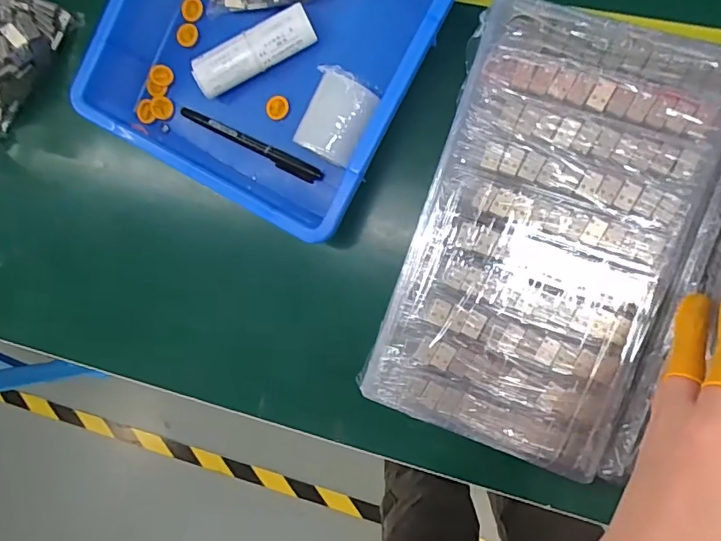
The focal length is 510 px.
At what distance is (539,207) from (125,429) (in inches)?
54.39

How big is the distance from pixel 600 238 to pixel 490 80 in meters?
0.128

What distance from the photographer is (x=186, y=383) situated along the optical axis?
488 mm

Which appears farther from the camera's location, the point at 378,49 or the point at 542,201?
the point at 378,49

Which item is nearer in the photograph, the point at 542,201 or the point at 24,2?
the point at 542,201

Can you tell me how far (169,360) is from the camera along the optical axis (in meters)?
0.509

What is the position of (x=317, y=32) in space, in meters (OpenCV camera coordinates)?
(-0.036, -0.200, 0.432)

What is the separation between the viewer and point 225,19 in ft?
1.476

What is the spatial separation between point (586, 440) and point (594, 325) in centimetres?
7.6

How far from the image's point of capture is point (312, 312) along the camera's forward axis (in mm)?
482

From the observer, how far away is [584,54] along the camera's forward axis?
332 millimetres

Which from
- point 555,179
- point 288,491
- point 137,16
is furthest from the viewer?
point 288,491

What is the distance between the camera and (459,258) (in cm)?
35.1

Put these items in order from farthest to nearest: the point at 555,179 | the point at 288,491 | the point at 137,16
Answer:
the point at 288,491 > the point at 137,16 > the point at 555,179

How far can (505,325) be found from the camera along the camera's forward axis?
34.8 centimetres

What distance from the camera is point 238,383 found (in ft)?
1.586

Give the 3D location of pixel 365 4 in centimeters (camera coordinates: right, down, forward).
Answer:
(0.4, -22.4, 43.2)

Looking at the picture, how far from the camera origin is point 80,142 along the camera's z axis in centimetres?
51.1

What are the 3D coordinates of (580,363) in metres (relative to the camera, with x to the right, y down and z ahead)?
(0.146, 0.062, 0.340)

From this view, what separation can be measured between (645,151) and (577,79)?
0.063 m

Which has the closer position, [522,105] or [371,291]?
[522,105]

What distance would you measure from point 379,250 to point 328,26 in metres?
0.199

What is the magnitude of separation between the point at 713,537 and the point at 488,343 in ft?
0.523
